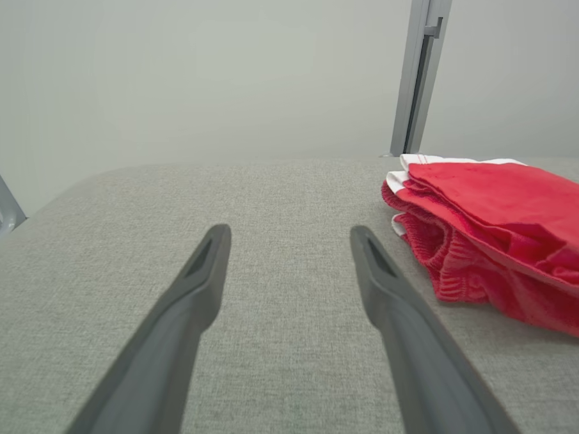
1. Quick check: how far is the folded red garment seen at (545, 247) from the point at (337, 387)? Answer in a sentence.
Going straight from the folded red garment seen at (545, 247) to the point at (337, 387) covers 13 centimetres.
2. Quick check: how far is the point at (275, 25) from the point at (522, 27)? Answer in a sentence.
Going straight from the point at (275, 25) to the point at (522, 27) covers 45 centimetres.
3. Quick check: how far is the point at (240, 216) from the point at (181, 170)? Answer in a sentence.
Going straight from the point at (240, 216) to the point at (181, 170) covers 16 centimetres.
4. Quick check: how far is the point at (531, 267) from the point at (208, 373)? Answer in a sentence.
Going straight from the point at (531, 267) to the point at (208, 373) covers 18 centimetres.
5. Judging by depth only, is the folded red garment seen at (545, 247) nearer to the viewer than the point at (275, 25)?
Yep.
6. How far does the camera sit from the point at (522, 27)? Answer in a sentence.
The z-distance from the camera to the point at (522, 27) is 53 centimetres.
